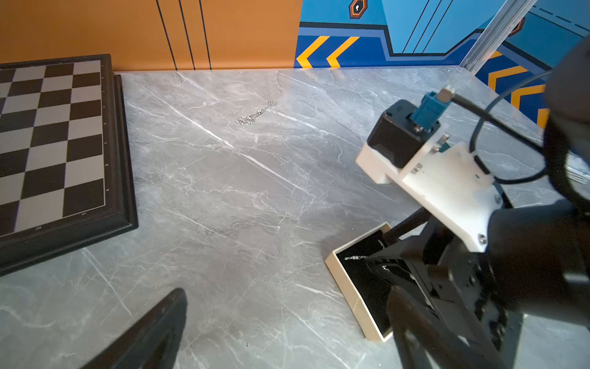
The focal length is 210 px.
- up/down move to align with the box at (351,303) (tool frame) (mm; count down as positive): 121
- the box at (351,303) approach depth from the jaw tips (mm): 79
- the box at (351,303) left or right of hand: right
